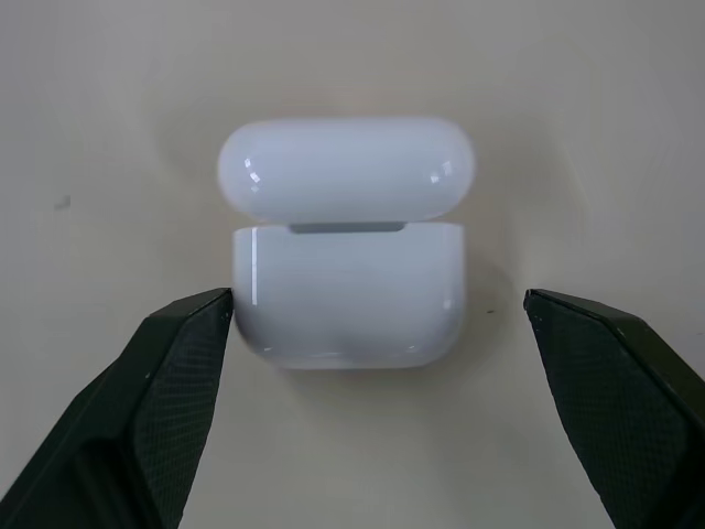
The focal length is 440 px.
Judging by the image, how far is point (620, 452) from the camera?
0.224 ft

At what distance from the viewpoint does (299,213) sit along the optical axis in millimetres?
78

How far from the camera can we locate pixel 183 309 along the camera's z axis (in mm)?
80

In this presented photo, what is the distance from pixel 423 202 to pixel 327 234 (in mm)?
20

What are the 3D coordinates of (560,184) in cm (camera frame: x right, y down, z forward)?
(5.3, -2.1, 10.9)

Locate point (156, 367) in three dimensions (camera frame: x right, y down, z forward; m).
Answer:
(-0.028, 0.015, 0.063)

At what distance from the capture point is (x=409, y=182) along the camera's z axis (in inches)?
2.96

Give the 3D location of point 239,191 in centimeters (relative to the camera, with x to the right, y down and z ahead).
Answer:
(-1.9, -1.3, 7.6)

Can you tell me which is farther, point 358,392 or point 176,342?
point 358,392

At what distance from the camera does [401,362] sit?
0.088 metres

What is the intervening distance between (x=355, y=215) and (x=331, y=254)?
0.43 inches

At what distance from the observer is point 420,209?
0.257 feet

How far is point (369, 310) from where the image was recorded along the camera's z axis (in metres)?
0.085

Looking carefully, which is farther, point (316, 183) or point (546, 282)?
point (546, 282)

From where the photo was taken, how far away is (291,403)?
4.01 inches

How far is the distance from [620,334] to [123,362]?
0.077 m

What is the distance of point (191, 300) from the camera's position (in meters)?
0.087

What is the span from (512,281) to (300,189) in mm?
59

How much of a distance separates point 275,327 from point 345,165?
3.5cm
